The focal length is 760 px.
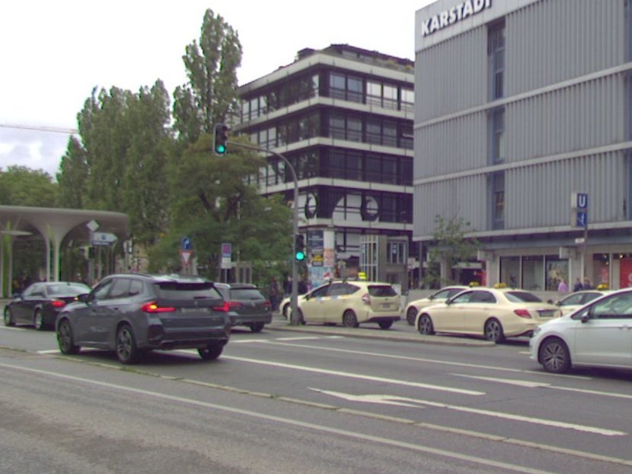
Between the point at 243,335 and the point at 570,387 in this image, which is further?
the point at 243,335

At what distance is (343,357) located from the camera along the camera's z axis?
16.3 meters

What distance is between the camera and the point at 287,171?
25.2m

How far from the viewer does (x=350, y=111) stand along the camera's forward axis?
7091 centimetres

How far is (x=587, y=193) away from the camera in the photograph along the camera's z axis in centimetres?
3885

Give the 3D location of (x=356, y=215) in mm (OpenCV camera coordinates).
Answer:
(3901, -1952, 71989)

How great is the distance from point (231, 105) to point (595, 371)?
68.5 meters

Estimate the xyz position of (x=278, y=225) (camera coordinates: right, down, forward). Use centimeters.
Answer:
(-196, -59, 4261)

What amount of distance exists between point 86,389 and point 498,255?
4035 centimetres

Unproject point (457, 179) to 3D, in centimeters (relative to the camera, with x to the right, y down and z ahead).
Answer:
(930, -373, 4928)

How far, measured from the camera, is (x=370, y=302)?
2446 cm

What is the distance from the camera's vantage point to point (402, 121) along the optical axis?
73944mm

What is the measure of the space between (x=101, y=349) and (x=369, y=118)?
6023 centimetres

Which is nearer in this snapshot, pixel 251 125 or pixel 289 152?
pixel 289 152

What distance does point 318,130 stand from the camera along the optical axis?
232 feet

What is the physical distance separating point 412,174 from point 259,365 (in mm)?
40703

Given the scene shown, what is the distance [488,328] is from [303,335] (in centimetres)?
629

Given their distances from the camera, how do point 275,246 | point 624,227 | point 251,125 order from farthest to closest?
point 251,125
point 275,246
point 624,227

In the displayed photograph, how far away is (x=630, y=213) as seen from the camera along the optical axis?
3711cm

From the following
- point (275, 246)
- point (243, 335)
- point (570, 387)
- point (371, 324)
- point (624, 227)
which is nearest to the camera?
point (570, 387)

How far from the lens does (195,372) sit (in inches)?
533

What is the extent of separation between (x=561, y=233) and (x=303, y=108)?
117 ft

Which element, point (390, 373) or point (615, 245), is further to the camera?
point (615, 245)
